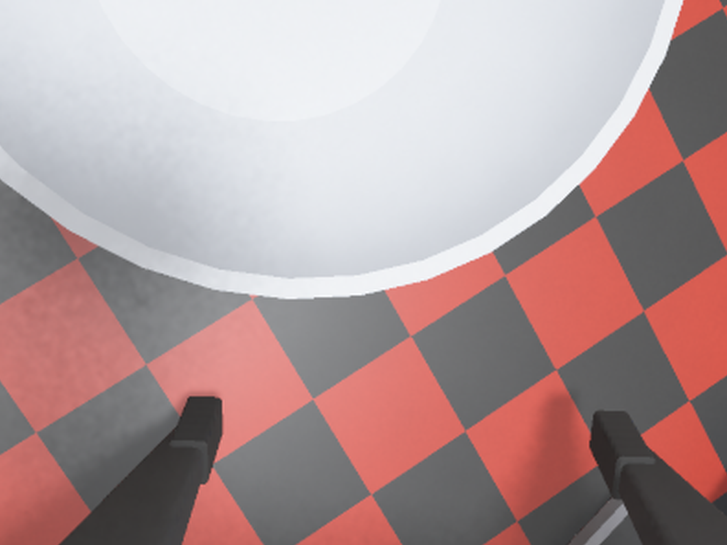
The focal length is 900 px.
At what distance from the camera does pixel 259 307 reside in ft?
0.56

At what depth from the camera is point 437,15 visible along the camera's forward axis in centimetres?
17.0

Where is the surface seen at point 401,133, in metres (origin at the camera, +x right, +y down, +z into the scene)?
(0.007, -0.025, 0.164)

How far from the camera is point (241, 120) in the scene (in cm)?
16.2

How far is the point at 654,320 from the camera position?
7.53 inches

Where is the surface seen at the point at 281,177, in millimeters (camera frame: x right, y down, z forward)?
(-14, -16, 157)

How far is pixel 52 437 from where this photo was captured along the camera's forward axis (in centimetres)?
16.1

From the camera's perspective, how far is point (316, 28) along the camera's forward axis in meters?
0.17

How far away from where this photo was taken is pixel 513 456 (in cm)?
18.5

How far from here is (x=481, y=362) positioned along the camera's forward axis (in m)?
0.18

